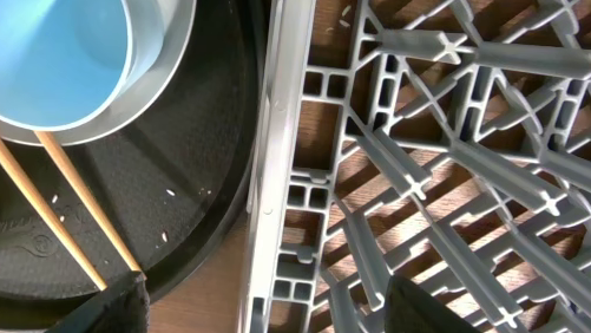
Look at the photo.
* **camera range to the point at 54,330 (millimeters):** 62
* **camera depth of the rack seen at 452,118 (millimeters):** 227
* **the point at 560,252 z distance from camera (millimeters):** 271
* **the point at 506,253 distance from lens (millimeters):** 253
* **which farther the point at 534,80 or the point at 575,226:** point at 575,226
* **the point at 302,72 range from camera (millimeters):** 130
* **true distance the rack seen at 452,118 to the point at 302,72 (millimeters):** 130
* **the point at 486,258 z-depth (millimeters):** 257
